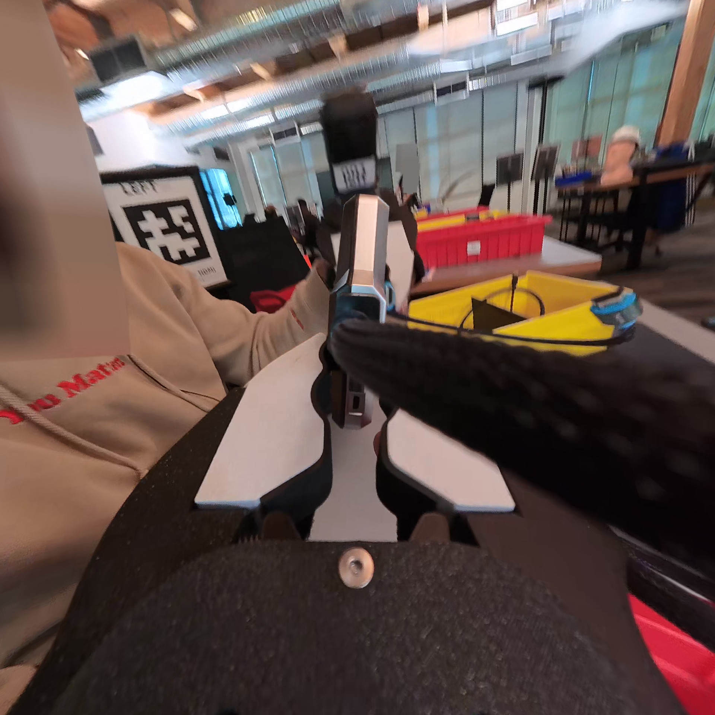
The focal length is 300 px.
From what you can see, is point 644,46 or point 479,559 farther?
point 644,46

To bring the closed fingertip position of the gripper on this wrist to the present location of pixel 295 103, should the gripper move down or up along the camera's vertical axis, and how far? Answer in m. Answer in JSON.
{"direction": "up", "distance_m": 4.088}

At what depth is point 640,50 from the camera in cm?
435.4

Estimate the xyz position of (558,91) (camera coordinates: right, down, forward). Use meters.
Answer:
(3.327, -4.392, 4.958)

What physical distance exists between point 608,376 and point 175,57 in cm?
462.8

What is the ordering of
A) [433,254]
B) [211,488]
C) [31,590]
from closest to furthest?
[211,488] < [31,590] < [433,254]

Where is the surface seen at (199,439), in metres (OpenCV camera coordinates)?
(-0.040, 0.021, 0.076)

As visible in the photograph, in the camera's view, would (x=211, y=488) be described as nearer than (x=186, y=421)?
Yes

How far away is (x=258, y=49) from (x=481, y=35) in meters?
3.370

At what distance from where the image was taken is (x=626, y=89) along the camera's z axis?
4.571 metres

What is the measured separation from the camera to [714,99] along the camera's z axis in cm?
400.5

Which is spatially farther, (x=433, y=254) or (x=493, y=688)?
(x=433, y=254)

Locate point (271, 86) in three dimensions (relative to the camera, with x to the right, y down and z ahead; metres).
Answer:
(-1.309, -4.108, 4.555)

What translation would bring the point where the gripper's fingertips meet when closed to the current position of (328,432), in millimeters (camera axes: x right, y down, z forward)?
(-7, 28, -64)

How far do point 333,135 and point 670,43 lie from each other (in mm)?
7016

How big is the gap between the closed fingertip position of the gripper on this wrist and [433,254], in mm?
951

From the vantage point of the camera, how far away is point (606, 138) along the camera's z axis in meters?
4.633

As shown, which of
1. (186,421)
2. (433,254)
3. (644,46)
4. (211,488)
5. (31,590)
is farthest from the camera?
(644,46)

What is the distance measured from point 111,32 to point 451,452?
5651 millimetres

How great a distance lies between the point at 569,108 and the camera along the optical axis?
4988 millimetres

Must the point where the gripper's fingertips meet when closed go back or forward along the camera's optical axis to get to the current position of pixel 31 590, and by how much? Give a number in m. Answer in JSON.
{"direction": "forward", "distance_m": 0.107}

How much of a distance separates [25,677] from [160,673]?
13.33 inches

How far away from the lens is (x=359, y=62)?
14.344ft

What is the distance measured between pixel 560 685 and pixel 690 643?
0.185 meters

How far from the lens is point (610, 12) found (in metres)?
3.812

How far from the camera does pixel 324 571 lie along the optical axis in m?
0.049

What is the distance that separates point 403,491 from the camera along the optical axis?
70 mm
